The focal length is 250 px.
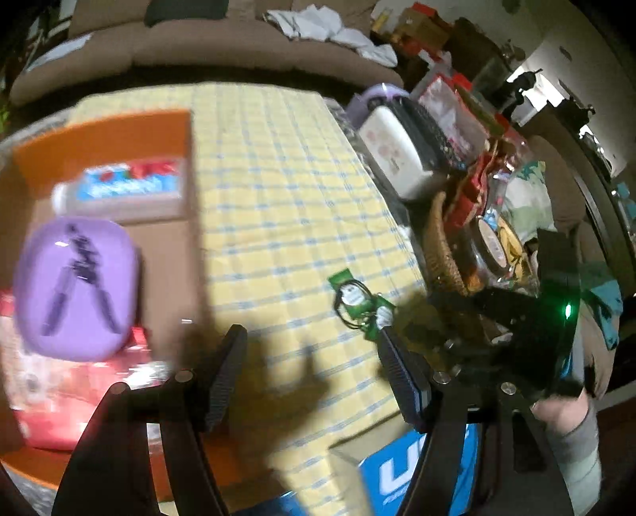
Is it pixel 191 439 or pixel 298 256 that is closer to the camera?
pixel 191 439

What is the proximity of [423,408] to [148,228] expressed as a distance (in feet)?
0.886

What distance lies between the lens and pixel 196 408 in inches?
2.47

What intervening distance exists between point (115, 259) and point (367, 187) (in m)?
0.355

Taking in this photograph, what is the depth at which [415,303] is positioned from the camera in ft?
1.006

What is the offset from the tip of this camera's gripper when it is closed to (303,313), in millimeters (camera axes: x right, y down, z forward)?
(-10, 18, 118)

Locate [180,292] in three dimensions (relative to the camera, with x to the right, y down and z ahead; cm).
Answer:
(-12.5, 2.8, 20.5)

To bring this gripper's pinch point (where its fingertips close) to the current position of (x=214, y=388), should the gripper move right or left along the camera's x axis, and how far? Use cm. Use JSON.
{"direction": "left", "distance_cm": 3.4}

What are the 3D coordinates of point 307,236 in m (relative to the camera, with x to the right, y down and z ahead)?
(-0.007, -0.032, 0.291)

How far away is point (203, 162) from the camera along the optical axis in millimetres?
274

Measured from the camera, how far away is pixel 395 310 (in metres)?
0.296

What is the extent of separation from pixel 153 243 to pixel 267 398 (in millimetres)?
189

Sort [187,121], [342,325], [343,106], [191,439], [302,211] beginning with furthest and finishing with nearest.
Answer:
[343,106]
[302,211]
[342,325]
[187,121]
[191,439]

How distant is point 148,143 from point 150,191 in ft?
0.191

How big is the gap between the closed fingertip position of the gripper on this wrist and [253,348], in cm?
10.9

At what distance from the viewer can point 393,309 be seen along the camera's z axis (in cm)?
28.7

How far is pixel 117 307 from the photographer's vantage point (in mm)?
146

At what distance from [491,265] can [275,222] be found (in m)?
0.285

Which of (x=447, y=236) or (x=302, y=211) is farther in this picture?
(x=447, y=236)

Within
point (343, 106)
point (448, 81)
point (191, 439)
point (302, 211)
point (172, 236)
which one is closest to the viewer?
point (191, 439)

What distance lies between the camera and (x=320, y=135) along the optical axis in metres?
0.395

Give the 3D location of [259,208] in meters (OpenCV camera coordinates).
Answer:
(-0.063, -0.065, 0.281)

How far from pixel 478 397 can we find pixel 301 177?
327mm

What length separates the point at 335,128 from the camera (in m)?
0.424

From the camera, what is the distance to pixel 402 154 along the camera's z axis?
347mm

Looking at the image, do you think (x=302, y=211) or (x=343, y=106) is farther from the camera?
(x=343, y=106)

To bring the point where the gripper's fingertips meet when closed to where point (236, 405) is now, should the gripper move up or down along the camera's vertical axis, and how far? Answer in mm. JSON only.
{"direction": "down", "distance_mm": 92}
